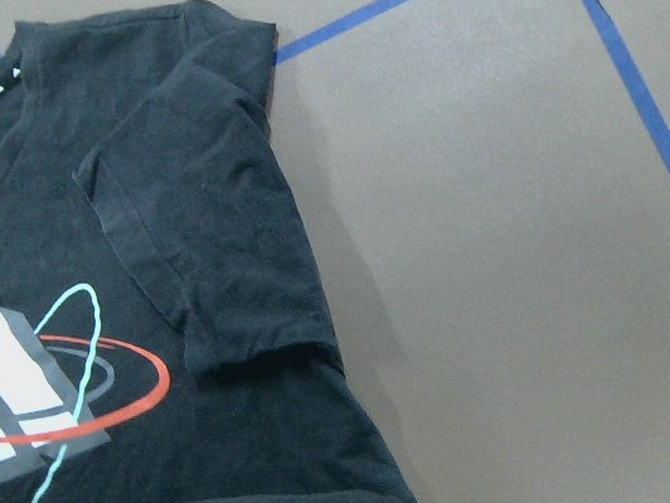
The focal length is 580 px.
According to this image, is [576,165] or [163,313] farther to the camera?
[163,313]

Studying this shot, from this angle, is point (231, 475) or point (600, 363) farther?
point (231, 475)

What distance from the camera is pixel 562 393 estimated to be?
1.009 ft

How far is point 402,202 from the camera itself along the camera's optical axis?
1.142ft

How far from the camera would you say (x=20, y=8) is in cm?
45.6

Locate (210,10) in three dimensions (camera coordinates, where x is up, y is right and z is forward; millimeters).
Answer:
(163, -84, 396)

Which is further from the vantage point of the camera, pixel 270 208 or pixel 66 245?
pixel 66 245

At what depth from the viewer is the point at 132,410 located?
0.372 meters

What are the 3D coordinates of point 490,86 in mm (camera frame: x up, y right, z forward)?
(98, 92, 344)

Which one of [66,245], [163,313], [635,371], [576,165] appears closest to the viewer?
[635,371]

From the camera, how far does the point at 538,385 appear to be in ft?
1.022

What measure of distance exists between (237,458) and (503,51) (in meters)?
0.290

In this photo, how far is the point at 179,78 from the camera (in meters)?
0.382

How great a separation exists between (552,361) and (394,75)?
193mm

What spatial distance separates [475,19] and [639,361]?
0.714ft

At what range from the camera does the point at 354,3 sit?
0.377 metres

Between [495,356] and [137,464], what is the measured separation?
0.229 meters

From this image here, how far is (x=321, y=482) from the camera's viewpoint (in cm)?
33.1

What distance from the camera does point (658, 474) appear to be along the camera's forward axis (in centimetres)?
29.0

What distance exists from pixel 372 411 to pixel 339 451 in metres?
0.029

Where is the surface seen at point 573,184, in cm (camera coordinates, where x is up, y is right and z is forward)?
(3.7, 13.3, 32.3)

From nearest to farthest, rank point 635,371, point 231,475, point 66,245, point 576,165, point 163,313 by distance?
point 635,371 < point 576,165 < point 231,475 < point 163,313 < point 66,245

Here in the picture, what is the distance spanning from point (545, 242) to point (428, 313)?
7.6 cm
